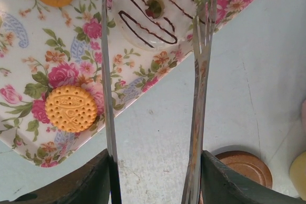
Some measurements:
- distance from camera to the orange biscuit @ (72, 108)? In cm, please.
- 22 cm
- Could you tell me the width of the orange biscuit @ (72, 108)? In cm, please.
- 5 cm
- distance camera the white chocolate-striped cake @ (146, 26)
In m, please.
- 0.18 m
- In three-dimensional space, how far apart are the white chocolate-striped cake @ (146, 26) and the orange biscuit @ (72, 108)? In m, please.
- 0.10 m
